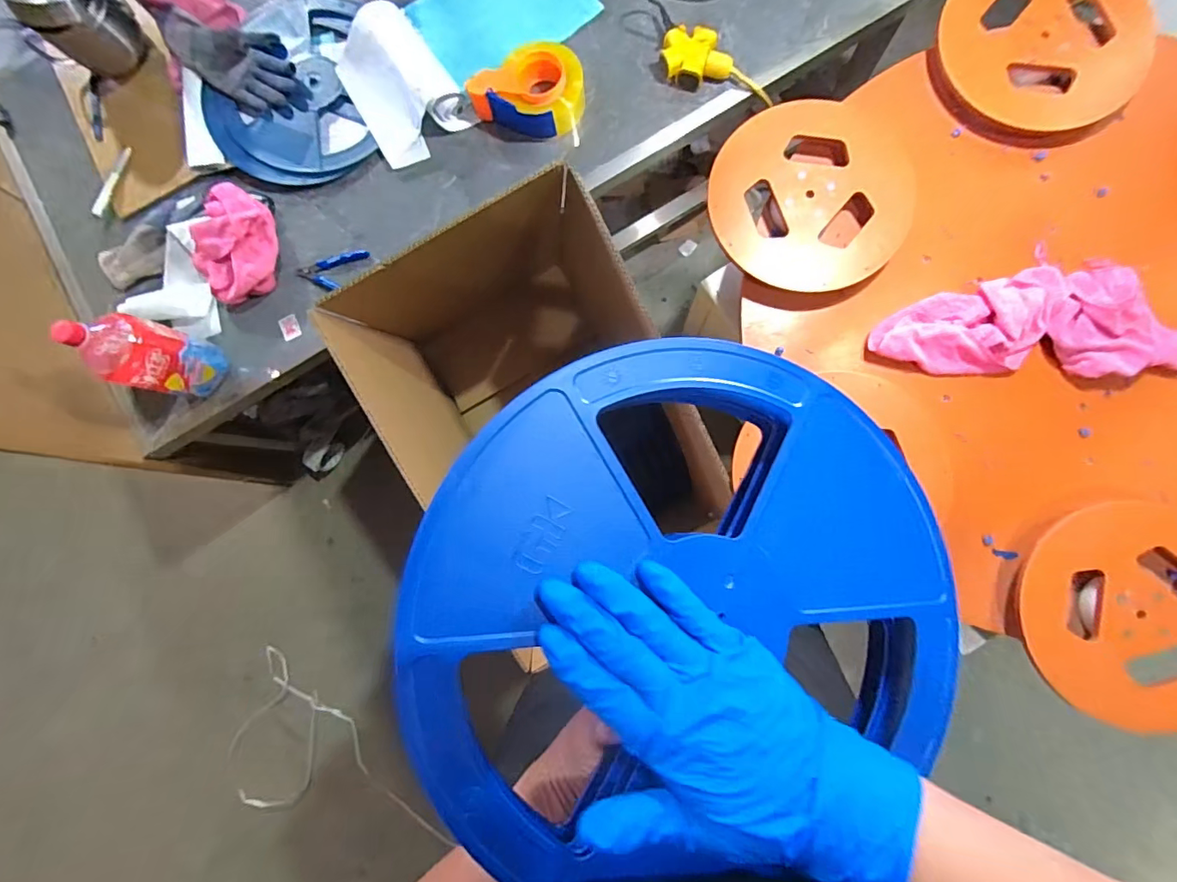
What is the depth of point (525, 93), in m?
0.76
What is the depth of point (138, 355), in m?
0.69
